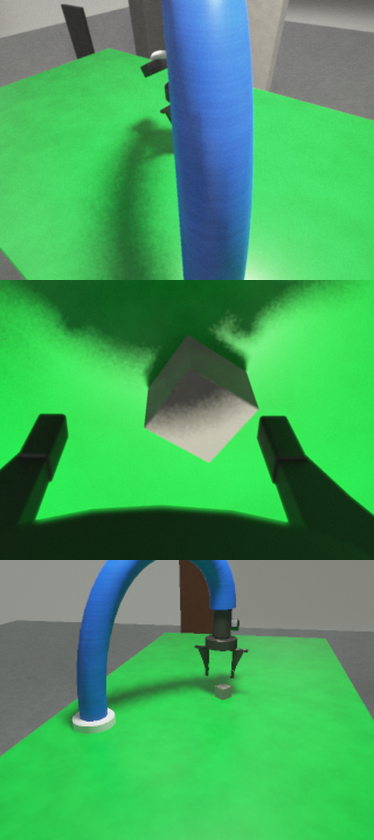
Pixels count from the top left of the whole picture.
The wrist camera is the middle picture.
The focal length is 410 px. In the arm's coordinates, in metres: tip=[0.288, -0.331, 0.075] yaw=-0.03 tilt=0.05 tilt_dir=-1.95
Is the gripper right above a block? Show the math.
Block: at (199, 400)
Spot straight below the gripper: (165, 356)
Error right in the picture ≈ 0.013 m
Error up in the picture ≈ -0.003 m
Picture right, in the arm's axes = (cos(yaw), sin(yaw)) = (cos(-0.03), sin(-0.03)) = (1.000, -0.030)
Picture up, in the arm's axes = (-sin(yaw), cos(yaw)) = (0.030, 1.000)
Move = error right × picture right + error up × picture up = 0.013 × (1.000, -0.030) + (-0.003) × (0.030, 1.000) = (0.013, -0.003) m
Goal = tip + move = (0.288, -0.331) + (0.013, -0.003) = (0.301, -0.334) m
Distance to move = √(0.013² + (-0.003)²) = 0.013 m
Lined up (within 0.02 m)? 0.013 < 0.02, so yes
